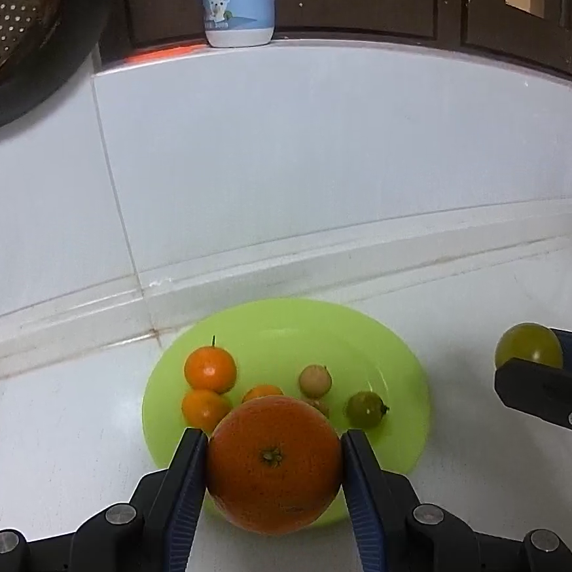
In the image, the green plate at 269,337 is, relative to the dull brown-green round fruit at 367,408, on the left.
For the dull brown-green round fruit at 367,408 to get to the orange at 272,464, it must be dragged across the image to the left.
Pushing the dull brown-green round fruit at 367,408 to the orange at 272,464 moves it, in depth from the camera, closer
The orange at 272,464 is the target; the vertical direction the green plate at 269,337 needs to travel in the image is down.
In terms of distance from the viewer, the green plate at 269,337 is, compared with the orange at 272,464, farther.
